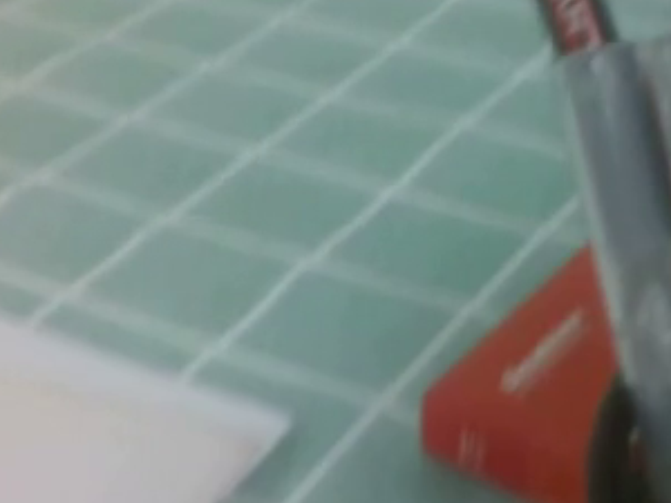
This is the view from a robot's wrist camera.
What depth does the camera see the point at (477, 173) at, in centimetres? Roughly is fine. 40 cm
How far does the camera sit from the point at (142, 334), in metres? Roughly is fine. 0.35 m
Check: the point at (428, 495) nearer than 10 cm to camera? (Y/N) N
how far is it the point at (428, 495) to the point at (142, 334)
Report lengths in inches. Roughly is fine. 4 in
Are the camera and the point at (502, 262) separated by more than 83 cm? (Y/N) N
